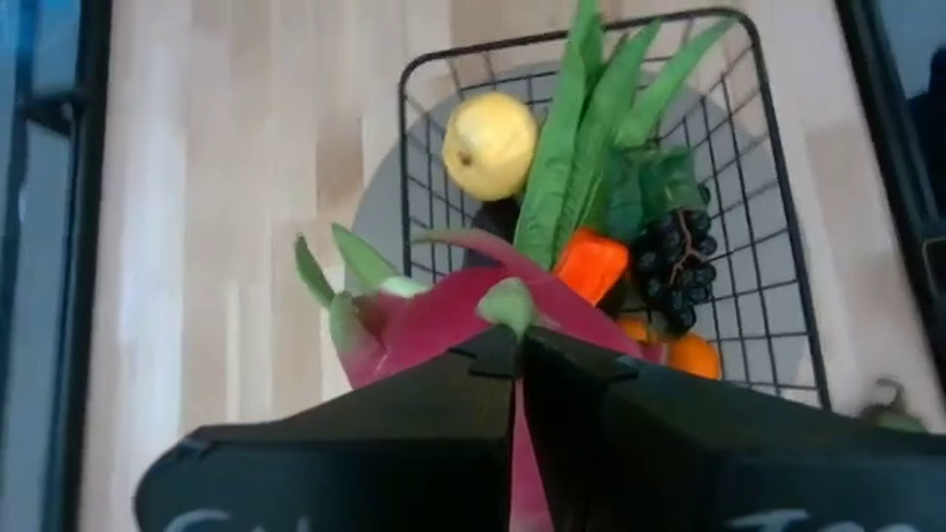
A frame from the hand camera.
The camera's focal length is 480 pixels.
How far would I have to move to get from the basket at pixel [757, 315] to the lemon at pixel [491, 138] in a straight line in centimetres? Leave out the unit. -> 25.4
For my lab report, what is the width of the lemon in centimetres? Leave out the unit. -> 6.0
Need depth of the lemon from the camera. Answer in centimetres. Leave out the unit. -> 31.0
